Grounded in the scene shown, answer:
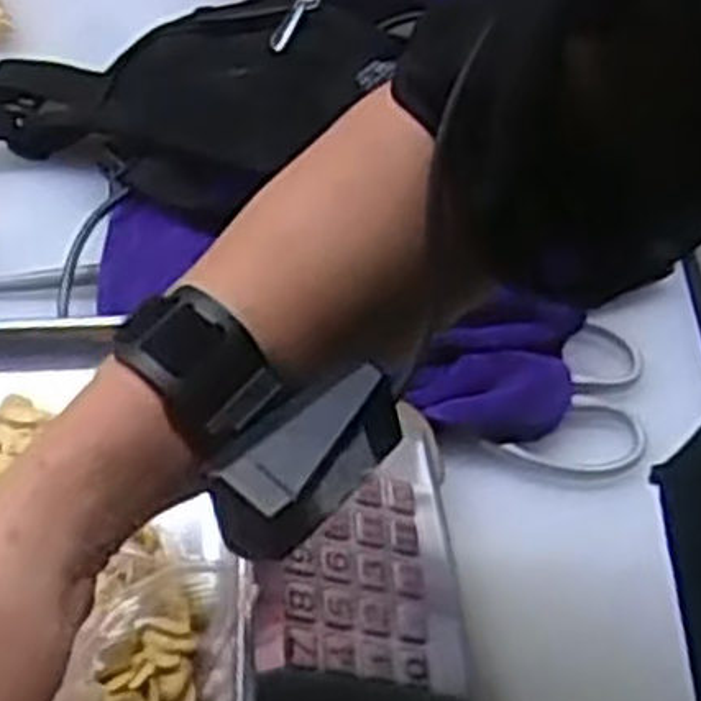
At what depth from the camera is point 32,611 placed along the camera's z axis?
33.8 cm

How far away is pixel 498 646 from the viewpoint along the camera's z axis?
24.22 inches

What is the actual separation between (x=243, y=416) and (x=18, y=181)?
45.0 cm

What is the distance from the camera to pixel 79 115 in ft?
2.480

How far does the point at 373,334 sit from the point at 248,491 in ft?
0.281

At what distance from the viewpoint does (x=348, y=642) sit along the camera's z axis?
1.803 feet

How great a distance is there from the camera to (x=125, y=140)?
0.730 m

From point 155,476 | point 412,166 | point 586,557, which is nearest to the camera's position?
point 155,476

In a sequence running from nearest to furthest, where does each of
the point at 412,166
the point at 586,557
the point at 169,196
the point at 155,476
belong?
the point at 155,476, the point at 412,166, the point at 586,557, the point at 169,196

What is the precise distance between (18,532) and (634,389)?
0.420 meters

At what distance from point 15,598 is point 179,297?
10.9cm

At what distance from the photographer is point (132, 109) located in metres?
0.730

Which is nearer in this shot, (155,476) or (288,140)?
(155,476)

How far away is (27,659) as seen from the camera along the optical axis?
0.335 m

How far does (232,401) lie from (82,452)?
5.3 centimetres

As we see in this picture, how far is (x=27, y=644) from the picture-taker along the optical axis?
0.336 meters

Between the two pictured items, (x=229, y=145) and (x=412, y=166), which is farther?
(x=229, y=145)

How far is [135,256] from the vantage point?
704mm

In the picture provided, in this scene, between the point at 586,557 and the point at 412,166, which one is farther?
the point at 586,557

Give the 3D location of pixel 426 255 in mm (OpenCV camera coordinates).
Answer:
(26, -34, 415)

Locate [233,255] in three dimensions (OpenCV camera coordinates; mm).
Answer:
(-40, -33, 400)

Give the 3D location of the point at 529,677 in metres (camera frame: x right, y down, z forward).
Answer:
(0.085, 0.156, 0.606)

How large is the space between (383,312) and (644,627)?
28.7 centimetres
